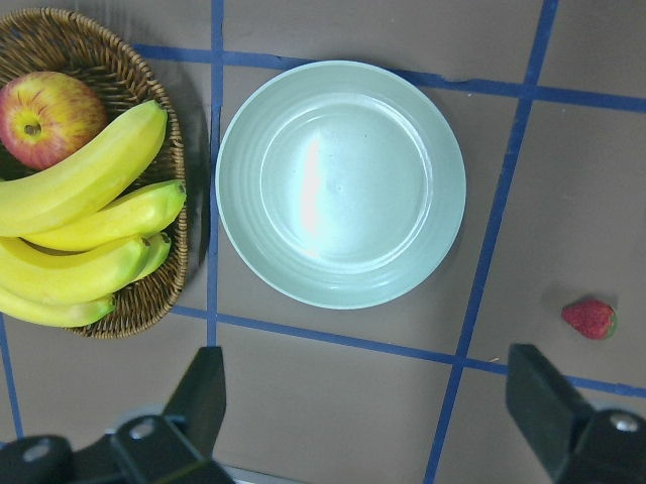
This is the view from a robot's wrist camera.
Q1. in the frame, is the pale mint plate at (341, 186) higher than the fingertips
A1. yes

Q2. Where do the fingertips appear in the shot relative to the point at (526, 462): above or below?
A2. above

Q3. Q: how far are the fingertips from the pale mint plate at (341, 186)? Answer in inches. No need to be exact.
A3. 9 in

